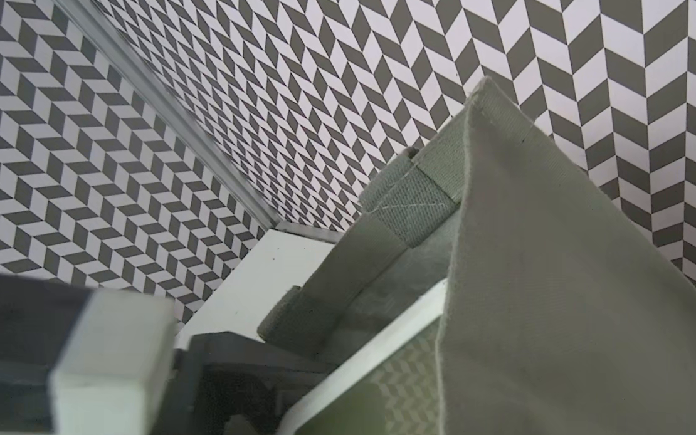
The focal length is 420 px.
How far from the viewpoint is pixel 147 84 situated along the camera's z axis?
2.590 feet

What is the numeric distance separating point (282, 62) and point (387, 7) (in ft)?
0.59

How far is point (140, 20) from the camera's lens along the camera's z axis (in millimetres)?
662

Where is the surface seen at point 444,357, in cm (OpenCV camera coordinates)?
(2.5, 3.3, 10.0)

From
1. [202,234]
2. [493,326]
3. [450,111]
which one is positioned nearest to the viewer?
[493,326]

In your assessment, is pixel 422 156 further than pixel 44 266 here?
No

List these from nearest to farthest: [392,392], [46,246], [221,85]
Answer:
[392,392] → [221,85] → [46,246]

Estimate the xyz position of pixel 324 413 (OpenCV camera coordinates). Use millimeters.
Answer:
(-10, 81, 181)

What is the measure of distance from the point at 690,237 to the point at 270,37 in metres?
0.44

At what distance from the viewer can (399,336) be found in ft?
0.57

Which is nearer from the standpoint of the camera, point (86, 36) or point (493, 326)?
point (493, 326)

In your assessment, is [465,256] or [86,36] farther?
[86,36]

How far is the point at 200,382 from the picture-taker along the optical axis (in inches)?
7.57

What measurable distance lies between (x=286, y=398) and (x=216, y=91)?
534 millimetres

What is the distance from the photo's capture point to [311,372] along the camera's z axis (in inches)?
8.01

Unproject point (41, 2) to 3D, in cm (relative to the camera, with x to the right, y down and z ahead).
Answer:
(-40.0, -26.1, 70.0)

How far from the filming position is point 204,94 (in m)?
0.70

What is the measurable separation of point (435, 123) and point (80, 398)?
1.140 feet

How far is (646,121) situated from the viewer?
0.27m

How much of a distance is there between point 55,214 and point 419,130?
59.4cm

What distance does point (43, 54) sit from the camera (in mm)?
706

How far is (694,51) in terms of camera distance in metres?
0.23

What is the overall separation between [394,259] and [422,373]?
0.08 metres
